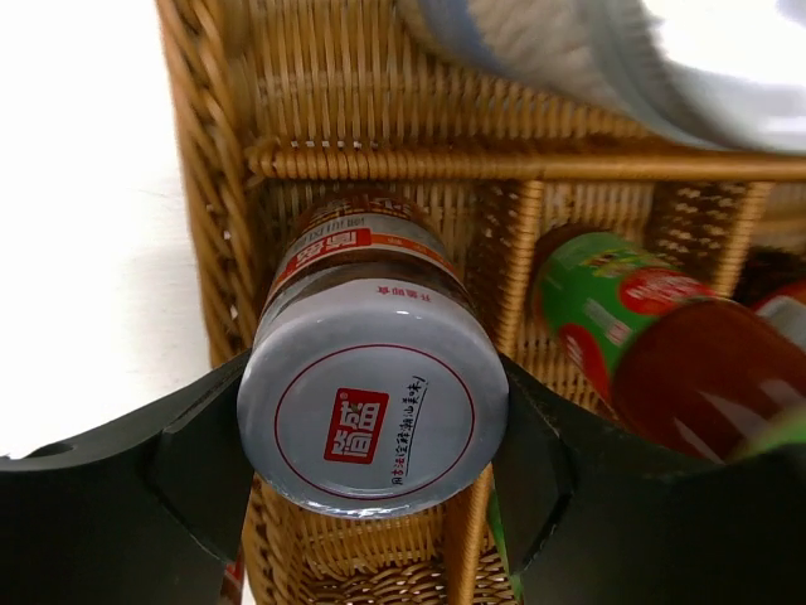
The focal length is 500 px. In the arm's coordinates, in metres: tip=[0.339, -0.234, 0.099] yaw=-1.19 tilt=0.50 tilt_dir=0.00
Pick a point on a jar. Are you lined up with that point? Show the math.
Jar: at (373, 393)
Where the gripper would land: (375, 362)
Offset right in the picture: about -0.007 m
Offset up in the picture: about 0.016 m (as if seen from straight overhead; perspective puts the point's pixel below the landing spot)
Picture right, in the arm's axes = (cos(yaw), sin(yaw)) = (cos(-1.19), sin(-1.19)) = (0.372, -0.928)
Picture up, in the arm's axes = (-sin(yaw), cos(yaw)) = (0.928, 0.372)
Move = offset right * picture right + offset up * picture up = -0.007 * (0.372, -0.928) + 0.016 * (0.928, 0.372) = (0.012, 0.012) m
New position = tip + move = (0.339, -0.234) + (0.012, 0.012) = (0.351, -0.222) m
Distance to move = sqrt(0.012^2 + 0.012^2) = 0.017 m
Lined up (within 0.02 m)? 0.017 < 0.02, so yes
